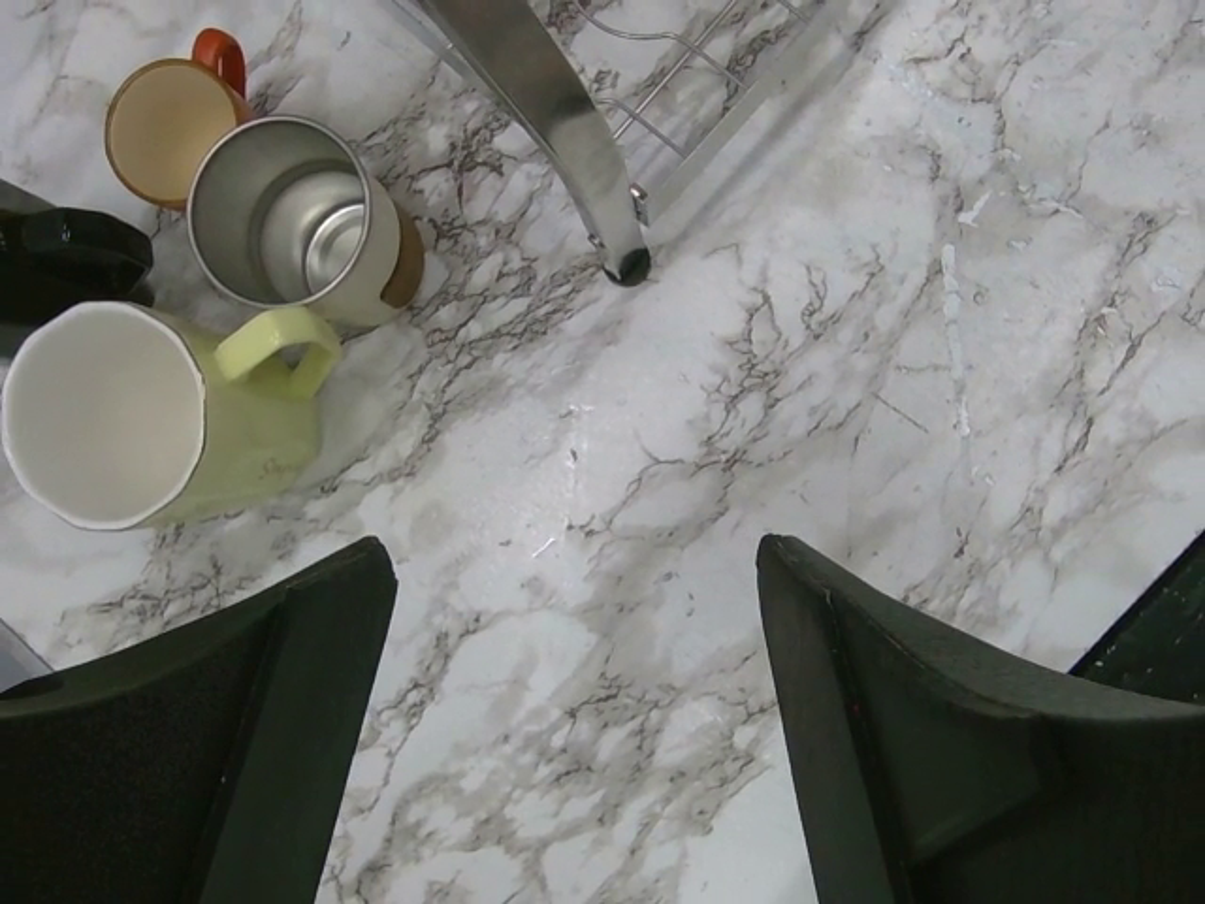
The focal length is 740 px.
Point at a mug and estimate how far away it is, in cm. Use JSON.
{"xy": [140, 419], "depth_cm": 28.7}
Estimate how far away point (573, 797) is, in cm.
36.4
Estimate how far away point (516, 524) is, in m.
0.366
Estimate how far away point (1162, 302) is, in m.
0.335
